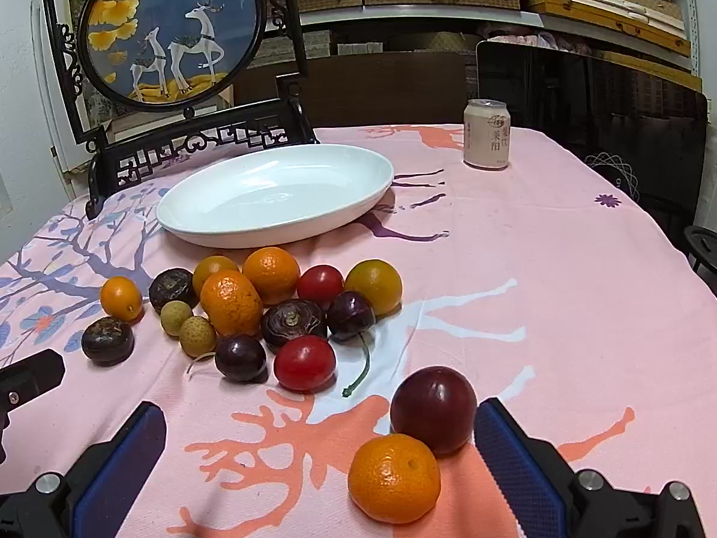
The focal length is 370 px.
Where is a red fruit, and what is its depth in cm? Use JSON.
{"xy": [305, 362], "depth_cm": 18.9}
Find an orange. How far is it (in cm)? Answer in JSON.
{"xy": [395, 476], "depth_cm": 12.6}
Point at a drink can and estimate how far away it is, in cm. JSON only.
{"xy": [485, 118], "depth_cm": 39.9}
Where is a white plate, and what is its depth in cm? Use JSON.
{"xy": [298, 191], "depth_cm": 42.1}
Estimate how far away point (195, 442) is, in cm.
17.8
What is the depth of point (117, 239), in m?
0.400
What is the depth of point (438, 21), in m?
0.963
